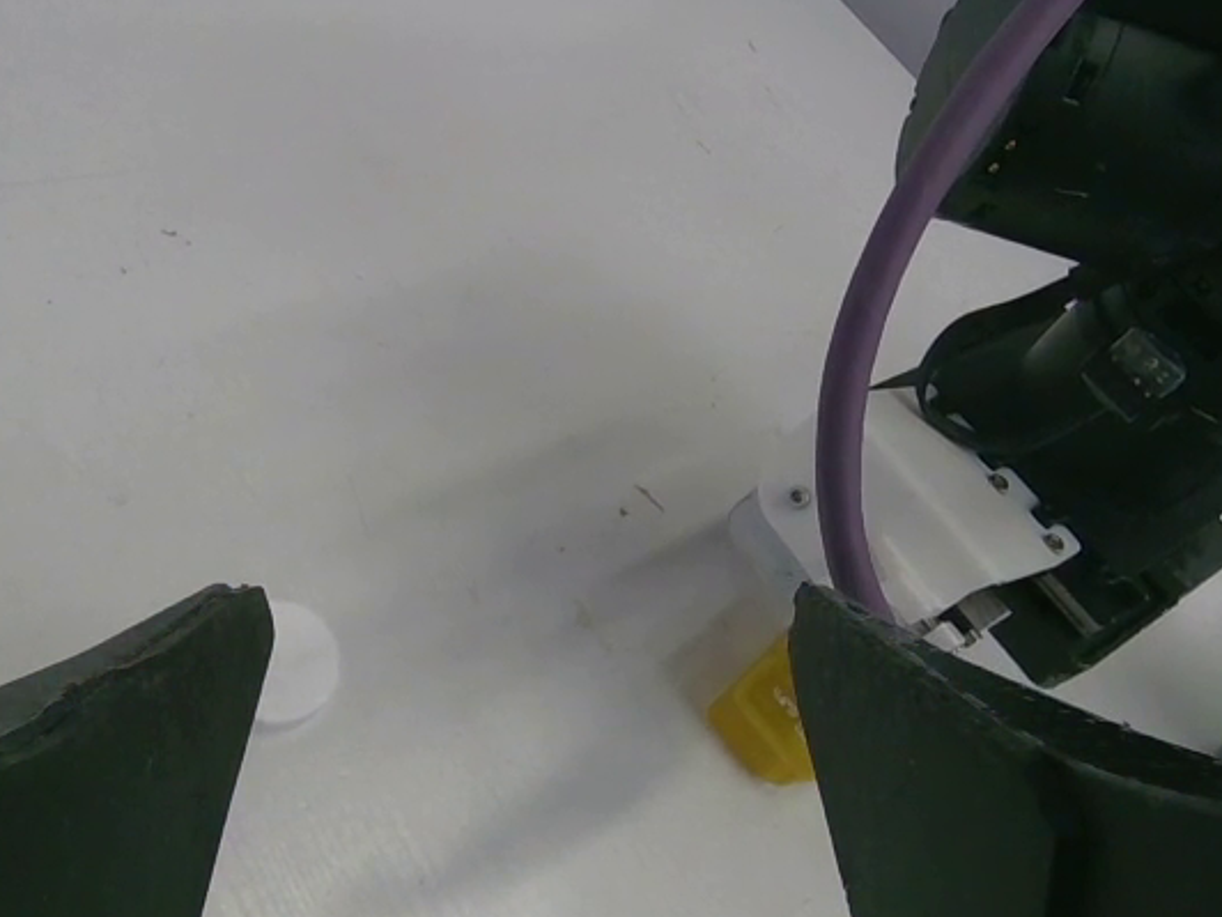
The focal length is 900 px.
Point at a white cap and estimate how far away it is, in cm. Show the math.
Location: (297, 660)
Endpoints: (294, 726), (308, 609)
Span in pixels = √((308 − 294)² + (726 − 609)²) = 118 px
Real span ≈ 3.7 cm
Depth = focal length × real span ÷ span in pixels = 900 × 3.7 ÷ 118 = 28.2 cm
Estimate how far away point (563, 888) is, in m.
0.275
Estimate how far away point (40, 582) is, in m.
0.263
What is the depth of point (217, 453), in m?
0.306
